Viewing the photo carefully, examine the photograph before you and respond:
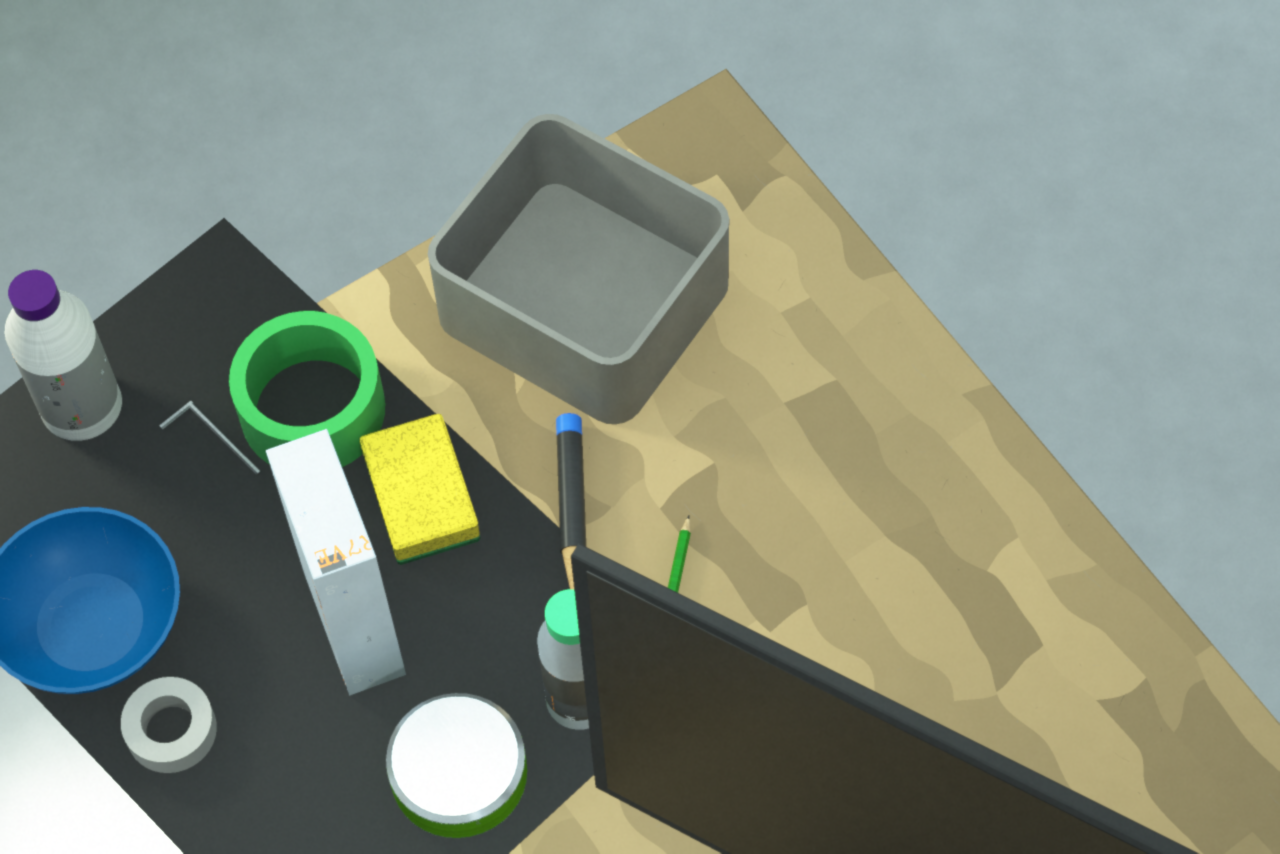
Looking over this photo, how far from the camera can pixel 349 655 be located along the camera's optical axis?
5.530 feet

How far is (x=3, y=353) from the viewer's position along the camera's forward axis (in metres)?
2.588

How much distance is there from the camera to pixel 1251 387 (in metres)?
2.539

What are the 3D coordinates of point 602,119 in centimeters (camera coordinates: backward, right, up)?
(-269.6, -3.7, 30.2)

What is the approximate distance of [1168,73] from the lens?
2705mm

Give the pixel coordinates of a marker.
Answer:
[570,487]

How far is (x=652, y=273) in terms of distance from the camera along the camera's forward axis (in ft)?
6.146

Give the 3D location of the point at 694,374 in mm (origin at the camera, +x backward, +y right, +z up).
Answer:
(-1839, 37, 35)

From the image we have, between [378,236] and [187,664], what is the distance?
95.1 centimetres

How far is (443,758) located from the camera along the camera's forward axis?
66.06 inches

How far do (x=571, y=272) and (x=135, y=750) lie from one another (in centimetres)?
44.1

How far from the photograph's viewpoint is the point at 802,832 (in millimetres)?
1489

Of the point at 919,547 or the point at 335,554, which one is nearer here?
the point at 335,554

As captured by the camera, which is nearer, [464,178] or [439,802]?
[439,802]

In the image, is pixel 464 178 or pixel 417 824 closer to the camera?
pixel 417 824

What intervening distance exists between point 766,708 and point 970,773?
0.118 metres

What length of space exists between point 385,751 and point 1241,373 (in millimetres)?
1124

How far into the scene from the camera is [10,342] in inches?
68.42

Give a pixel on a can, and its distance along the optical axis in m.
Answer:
(457, 765), 1.676 m
